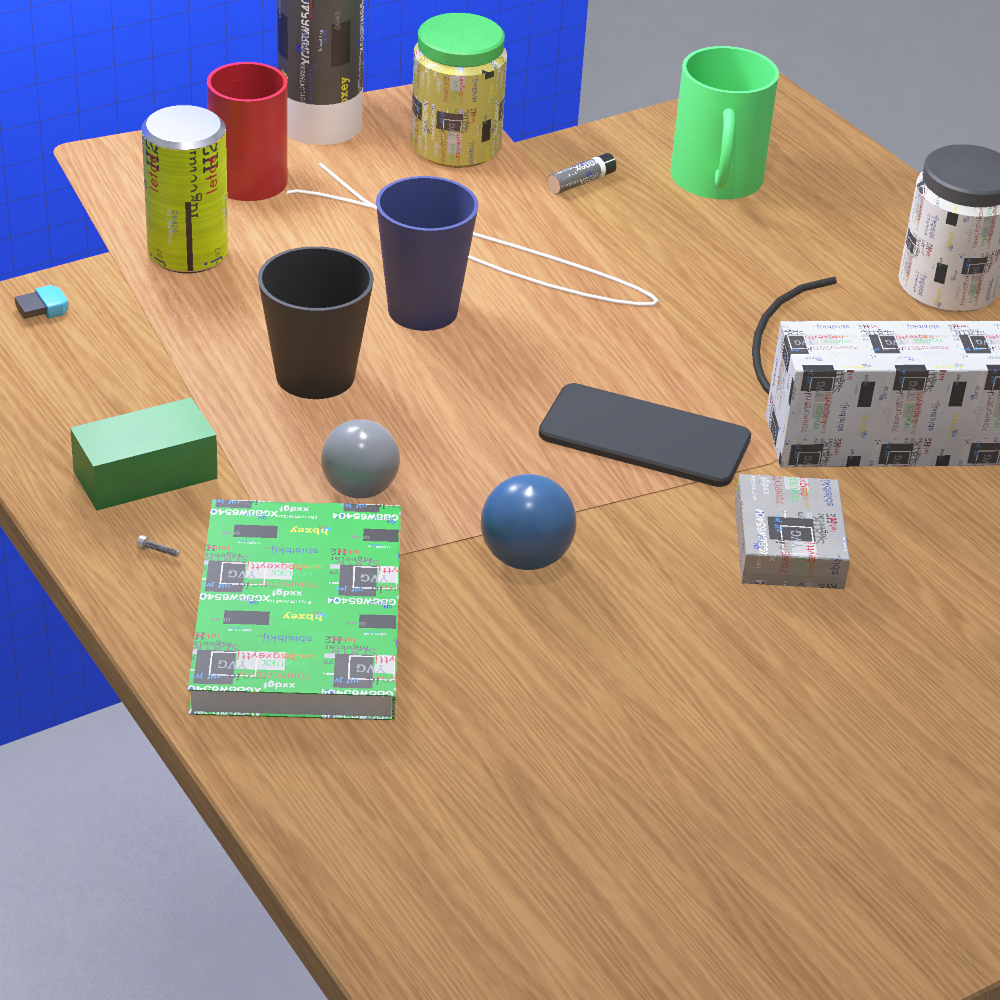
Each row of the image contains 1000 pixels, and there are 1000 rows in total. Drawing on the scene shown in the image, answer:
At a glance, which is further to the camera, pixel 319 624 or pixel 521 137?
pixel 521 137

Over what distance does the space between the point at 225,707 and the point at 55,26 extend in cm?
90.4

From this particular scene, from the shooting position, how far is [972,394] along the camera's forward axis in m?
1.703

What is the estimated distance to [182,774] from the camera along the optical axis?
1472 millimetres

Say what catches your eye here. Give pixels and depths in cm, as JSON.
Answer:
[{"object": "box", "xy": [791, 531], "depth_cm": 163.1}, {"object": "block", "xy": [144, 453], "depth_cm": 164.0}]

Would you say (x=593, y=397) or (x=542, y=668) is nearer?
(x=542, y=668)

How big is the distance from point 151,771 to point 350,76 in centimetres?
93.9

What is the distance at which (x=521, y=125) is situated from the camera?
99.84 inches

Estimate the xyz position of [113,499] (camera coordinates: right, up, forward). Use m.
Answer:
(-0.275, 0.000, 1.652)

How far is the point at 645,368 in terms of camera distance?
182.1cm

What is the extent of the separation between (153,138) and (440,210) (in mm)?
231

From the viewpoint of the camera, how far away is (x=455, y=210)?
1.837 meters

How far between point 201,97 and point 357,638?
924mm

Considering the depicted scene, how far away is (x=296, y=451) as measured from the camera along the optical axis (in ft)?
5.627

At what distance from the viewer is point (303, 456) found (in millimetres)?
1711

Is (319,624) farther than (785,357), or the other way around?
(785,357)

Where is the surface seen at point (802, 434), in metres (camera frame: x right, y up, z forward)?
(0.223, 0.048, 1.714)

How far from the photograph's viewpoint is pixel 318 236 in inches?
76.52
